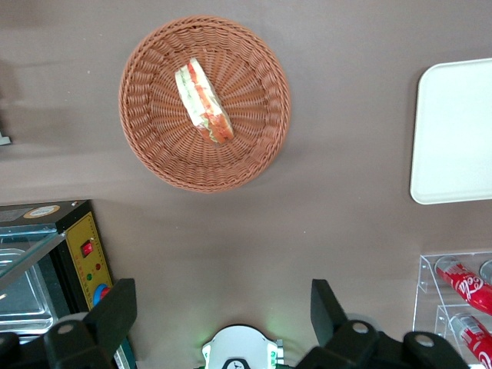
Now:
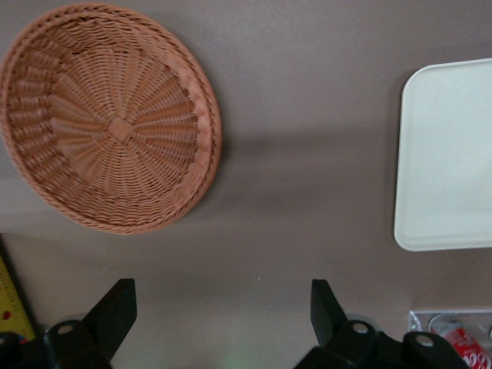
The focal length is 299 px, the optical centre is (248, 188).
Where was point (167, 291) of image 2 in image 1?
[228, 246]
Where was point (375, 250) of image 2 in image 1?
[395, 206]
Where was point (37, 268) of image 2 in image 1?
[119, 229]
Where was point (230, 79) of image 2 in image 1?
[292, 73]
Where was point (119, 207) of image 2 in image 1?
[200, 172]
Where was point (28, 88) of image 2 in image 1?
[140, 77]
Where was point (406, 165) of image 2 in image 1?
[420, 138]
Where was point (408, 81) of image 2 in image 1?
[423, 75]
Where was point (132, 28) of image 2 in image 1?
[229, 34]
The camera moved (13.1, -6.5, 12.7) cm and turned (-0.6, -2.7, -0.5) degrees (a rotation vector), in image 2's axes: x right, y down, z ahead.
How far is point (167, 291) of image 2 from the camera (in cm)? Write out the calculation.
In image 1: (228, 246)
Lens distortion: small
Without the rotation = (228, 246) rotated by (0.6, 2.7, 0.5) degrees = (242, 243)
Disparity in x = 242 - 167 = 75 px
Pixels from centre = 242 - 248 = -6 px
Depth = (focal length * move right - pixels from centre * move ahead) / disparity = (299 * 13.1 - (-6) * 12.7) / 75 = (3916.9 - (-76.2)) / 75 = 3993.1 / 75 = 53.2 cm
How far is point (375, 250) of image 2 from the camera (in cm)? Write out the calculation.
In image 1: (395, 206)
Lens distortion: small
Without the rotation = (395, 206) rotated by (0.6, 2.7, 0.5) degrees = (413, 205)
Disparity in y = 205 - 250 = -45 px
Pixels from centre = 205 - 188 = 17 px
Depth = (focal length * move down - pixels from centre * move ahead) / disparity = (299 * (-6.5) - 17 * 12.7) / (-45) = (-1943.5 - 215.9) / (-45) = -2159.4 / (-45) = 48.0 cm
